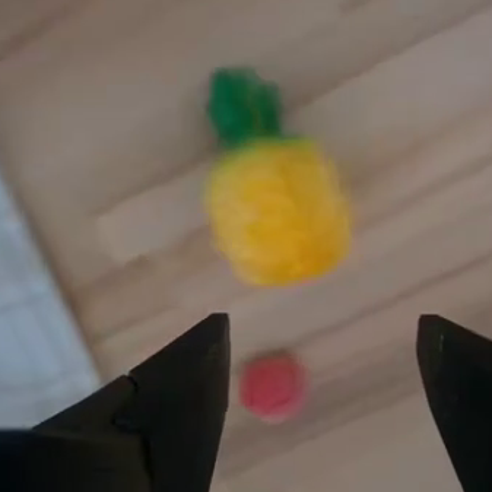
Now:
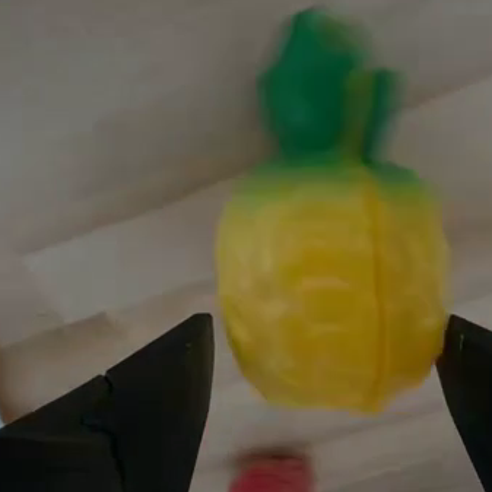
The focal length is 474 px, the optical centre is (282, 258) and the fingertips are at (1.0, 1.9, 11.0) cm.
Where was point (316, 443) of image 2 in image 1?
[298, 346]
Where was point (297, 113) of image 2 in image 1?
[226, 118]
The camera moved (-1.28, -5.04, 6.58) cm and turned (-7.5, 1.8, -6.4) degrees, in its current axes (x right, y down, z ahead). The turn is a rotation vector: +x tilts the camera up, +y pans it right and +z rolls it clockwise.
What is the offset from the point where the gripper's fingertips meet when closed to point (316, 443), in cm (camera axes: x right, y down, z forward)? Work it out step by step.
In image 1: (298, 346)
Lens distortion: small
Without the rotation = (298, 346) rotated by (7.5, -1.8, 6.4) degrees = (277, 283)
Disparity in y = 283 - 443 = -160 px
Pixels from centre = 283 - 258 = 25 px
Depth = (focal length · move down - pixels from centre · move ahead) / disparity = (474 · (-5.04) - 25 · 6.58) / (-160) = (-2388.96 - 164.5) / (-160) = -2553.46 / (-160) = 16.0 cm
Right of the camera = (x - centre x) · depth / focal length = (316 - 282) · 16.0 / 474 = 1.1 cm
Down from the camera = (y - centre y) · depth / focal length = (443 - 258) · 16.0 / 474 = 6.2 cm
Offset = (right, down, depth) - fingertips = (1.1, 6.2, 16.0) - (1.0, 1.9, 11.0) = (0.1, 4.3, 5.0) cm
If I closed now, would that point be between the fingertips? no
